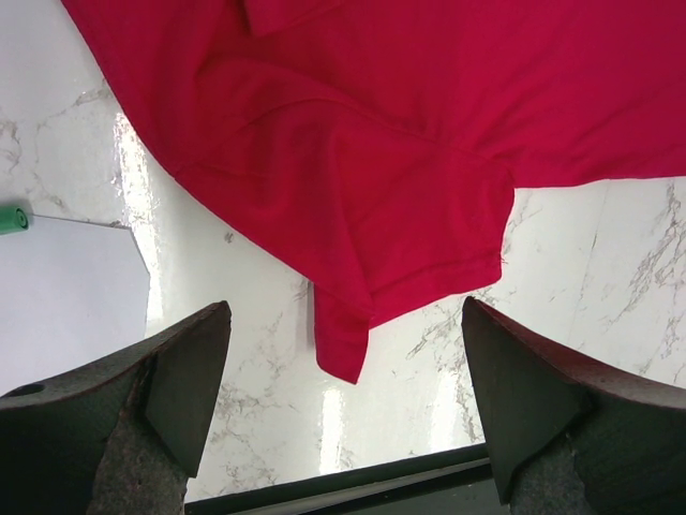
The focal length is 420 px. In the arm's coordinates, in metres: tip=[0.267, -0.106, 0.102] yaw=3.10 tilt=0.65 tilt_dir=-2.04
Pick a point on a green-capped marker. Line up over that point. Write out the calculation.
Green-capped marker: at (13, 217)
Going straight down, the gripper lands at: (299, 250)
Gap right in the image ≈ -0.125 m
Gap up in the image ≈ 0.026 m
Image right, in the arm's axes = (cos(yaw), sin(yaw)) = (cos(3.10), sin(3.10)) = (-0.999, 0.042)
Image up, in the arm's axes = (-sin(yaw), cos(yaw)) = (-0.042, -0.999)
Move = gap right × image right + gap up × image up = -0.125 × (-0.999, 0.042) + 0.026 × (-0.042, -0.999) = (0.124, -0.031) m
Goal = tip + move = (0.267, -0.106) + (0.124, -0.031) = (0.391, -0.137) m
Distance to move = √(0.124² + (-0.031)²) = 0.128 m
Lined up before the move (within 0.02 m)? 0.128 ≥ 0.02, so no
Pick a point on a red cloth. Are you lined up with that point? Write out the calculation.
Red cloth: at (362, 134)
Going straight down, the gripper lands at: (299, 250)
Gap right in the image ≈ 0.037 m
Gap up in the image ≈ 0.059 m
Image right, in the arm's axes = (cos(yaw), sin(yaw)) = (cos(3.10), sin(3.10)) = (-0.999, 0.042)
Image up, in the arm's axes = (-sin(yaw), cos(yaw)) = (-0.042, -0.999)
Move = gap right × image right + gap up × image up = 0.037 × (-0.999, 0.042) + 0.059 × (-0.042, -0.999) = (-0.039, -0.057) m
Goal = tip + move = (0.267, -0.106) + (-0.039, -0.057) = (0.228, -0.163) m
Distance to move = √((-0.039)² + (-0.057)²) = 0.069 m
Lined up (within 0.02 m)? 0.069 ≥ 0.02, so no
